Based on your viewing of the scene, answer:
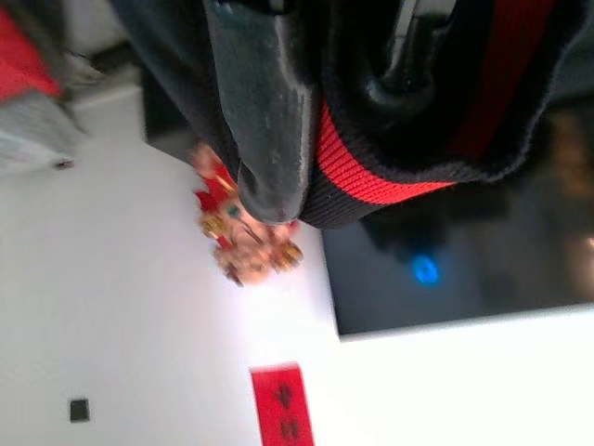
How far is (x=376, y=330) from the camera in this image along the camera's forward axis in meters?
0.93

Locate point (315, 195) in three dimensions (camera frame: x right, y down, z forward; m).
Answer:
(0.004, -0.007, 0.075)

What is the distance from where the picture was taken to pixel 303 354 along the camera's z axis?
1054mm

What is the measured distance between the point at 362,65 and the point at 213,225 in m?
0.91

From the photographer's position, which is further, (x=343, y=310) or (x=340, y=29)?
(x=343, y=310)

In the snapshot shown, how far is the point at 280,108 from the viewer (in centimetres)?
7.2

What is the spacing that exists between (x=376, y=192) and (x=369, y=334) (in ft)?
3.08

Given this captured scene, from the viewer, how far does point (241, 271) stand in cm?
95.2

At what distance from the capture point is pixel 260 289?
1.10 meters

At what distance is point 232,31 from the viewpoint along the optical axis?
0.222ft

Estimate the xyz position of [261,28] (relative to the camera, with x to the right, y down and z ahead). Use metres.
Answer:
(-0.006, -0.035, 0.065)

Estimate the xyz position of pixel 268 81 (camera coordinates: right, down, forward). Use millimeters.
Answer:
(-5, -29, 72)

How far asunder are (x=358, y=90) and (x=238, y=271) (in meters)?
0.91

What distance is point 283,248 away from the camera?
946mm

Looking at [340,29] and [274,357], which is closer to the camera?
[340,29]

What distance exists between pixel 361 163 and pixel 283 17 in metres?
0.03

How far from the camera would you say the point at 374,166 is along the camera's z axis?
0.07 metres

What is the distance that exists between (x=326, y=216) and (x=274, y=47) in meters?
0.04

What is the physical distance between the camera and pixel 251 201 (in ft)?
0.30

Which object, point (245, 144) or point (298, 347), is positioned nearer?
point (245, 144)

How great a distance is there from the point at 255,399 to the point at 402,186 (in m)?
1.13
